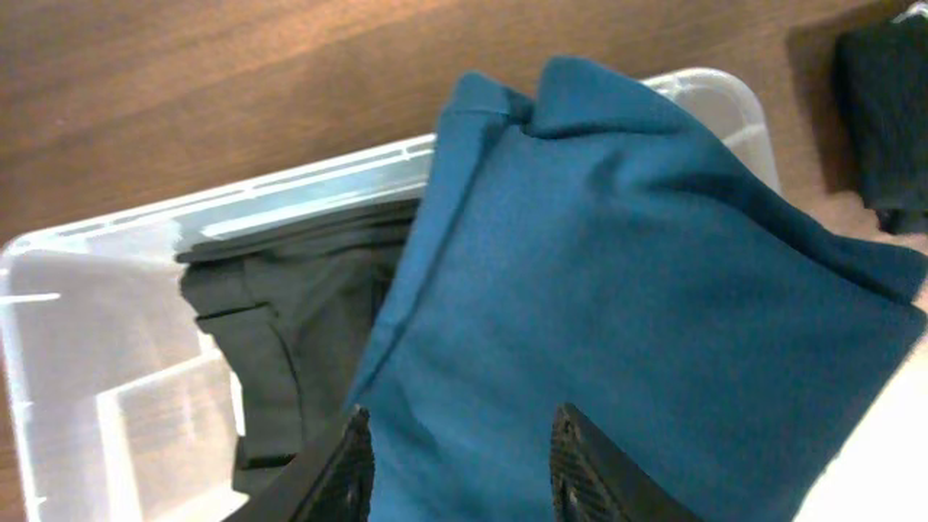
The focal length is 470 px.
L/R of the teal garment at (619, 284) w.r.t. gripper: right
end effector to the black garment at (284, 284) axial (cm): 18.5
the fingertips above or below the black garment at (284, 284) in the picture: below
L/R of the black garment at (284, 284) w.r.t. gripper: left
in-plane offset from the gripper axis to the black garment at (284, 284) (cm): left by 11.2, then down by 6.9
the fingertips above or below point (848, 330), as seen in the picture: below
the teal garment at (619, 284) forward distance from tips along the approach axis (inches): 3.7
